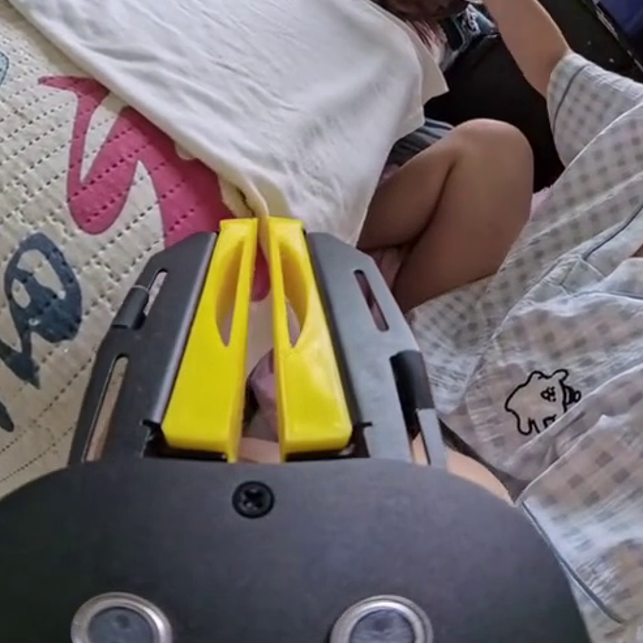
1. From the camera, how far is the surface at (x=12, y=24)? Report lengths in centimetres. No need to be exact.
12 centimetres
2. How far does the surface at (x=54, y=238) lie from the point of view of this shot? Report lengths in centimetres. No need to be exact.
12 centimetres
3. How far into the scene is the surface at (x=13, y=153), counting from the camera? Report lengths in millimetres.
114 millimetres
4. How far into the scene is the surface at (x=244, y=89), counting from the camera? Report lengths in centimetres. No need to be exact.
19 centimetres
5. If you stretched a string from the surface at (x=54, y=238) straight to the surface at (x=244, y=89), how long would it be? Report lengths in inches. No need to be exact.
6 inches
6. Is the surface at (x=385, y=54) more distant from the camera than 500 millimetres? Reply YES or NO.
NO
